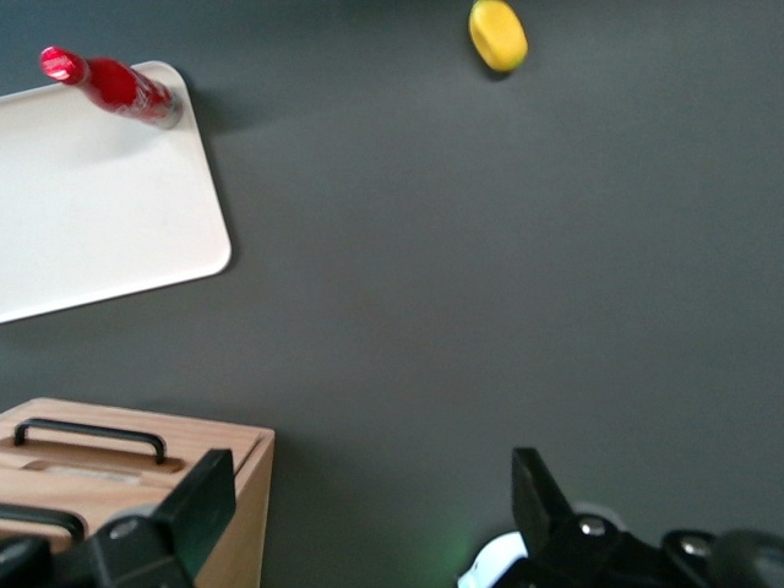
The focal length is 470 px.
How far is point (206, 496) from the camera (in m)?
0.120
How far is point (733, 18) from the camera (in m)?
0.585
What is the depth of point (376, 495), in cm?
68.6
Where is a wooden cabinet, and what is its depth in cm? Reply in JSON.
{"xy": [124, 479], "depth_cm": 50.6}
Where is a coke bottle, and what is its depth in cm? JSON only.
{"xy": [116, 83], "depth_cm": 44.5}
